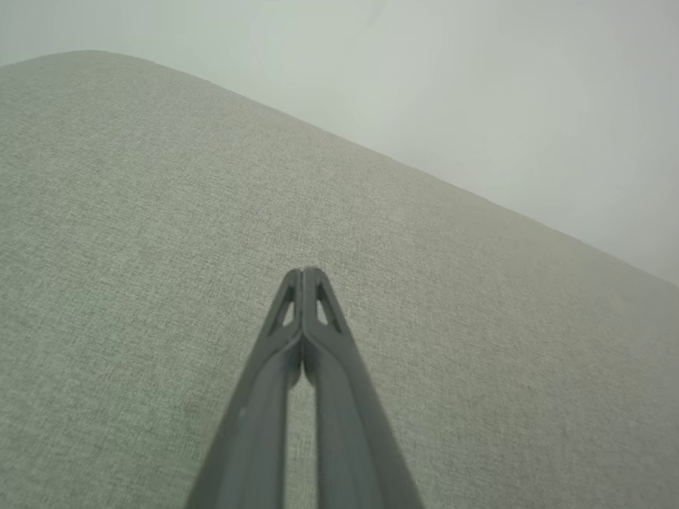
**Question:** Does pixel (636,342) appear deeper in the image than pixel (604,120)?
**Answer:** No.

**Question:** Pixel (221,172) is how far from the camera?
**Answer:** 0.269 m.

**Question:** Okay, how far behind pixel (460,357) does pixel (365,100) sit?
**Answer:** 0.385 m.

